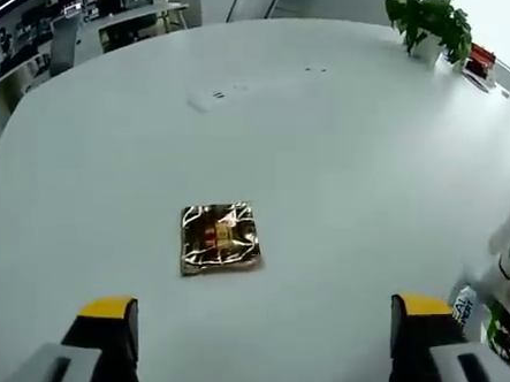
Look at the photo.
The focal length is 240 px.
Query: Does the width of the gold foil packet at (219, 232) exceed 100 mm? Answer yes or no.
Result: No
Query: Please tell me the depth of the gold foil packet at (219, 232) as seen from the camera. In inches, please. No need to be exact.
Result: 8 in
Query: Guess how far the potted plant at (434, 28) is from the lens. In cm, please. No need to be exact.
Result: 53 cm
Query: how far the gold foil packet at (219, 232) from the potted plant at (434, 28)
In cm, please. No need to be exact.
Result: 90 cm
